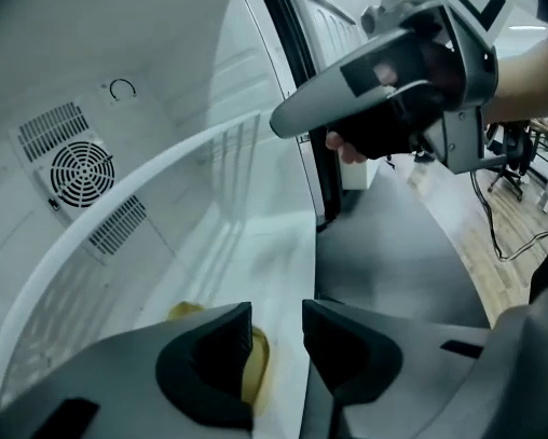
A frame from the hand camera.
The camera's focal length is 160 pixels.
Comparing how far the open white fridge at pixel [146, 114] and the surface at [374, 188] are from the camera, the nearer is the open white fridge at pixel [146, 114].
